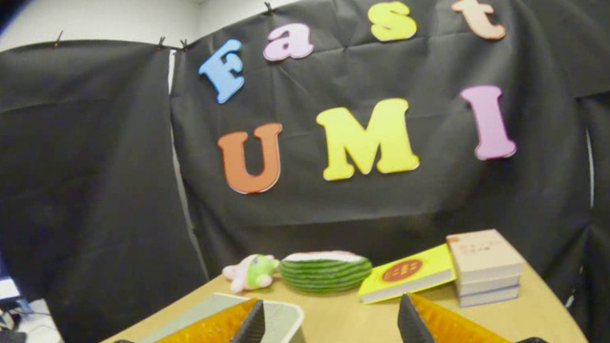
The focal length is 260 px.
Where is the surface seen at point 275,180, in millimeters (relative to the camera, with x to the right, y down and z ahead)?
(-140, 48, 1250)

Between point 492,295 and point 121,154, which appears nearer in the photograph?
point 492,295

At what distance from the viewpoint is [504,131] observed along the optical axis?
2.643 ft

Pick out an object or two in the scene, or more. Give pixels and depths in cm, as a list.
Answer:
- yellow book (408, 274): 62.9 cm
- wooden table (365, 331): 47.0 cm
- small plush toy (251, 272): 87.8 cm
- watermelon-slice toy (325, 271): 72.2 cm

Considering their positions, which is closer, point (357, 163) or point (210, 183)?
point (357, 163)

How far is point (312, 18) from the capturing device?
4.055ft

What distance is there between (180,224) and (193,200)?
184mm

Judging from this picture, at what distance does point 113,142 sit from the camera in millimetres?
1222

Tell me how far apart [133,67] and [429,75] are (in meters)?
1.797

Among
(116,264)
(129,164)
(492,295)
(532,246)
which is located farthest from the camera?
(129,164)

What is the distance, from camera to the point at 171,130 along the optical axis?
1.628 m

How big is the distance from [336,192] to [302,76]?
67.5 centimetres

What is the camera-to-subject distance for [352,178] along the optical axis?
1.093 meters

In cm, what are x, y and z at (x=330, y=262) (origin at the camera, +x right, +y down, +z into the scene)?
(7.1, 30.4, 72.9)

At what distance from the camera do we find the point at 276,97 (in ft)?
4.262

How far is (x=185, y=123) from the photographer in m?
1.581

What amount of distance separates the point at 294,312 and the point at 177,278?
1229 mm

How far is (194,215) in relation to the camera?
151.7cm
